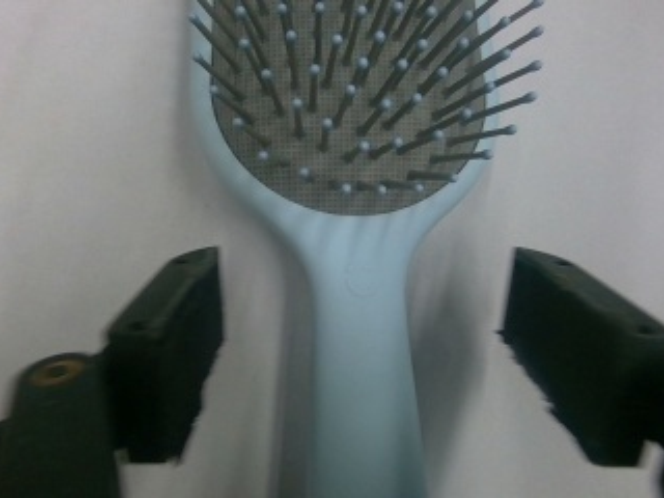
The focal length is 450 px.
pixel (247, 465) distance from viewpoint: 0.10 m.
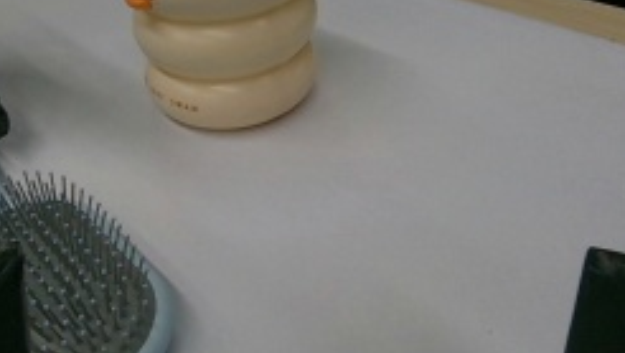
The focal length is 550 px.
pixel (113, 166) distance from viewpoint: 0.30 m.
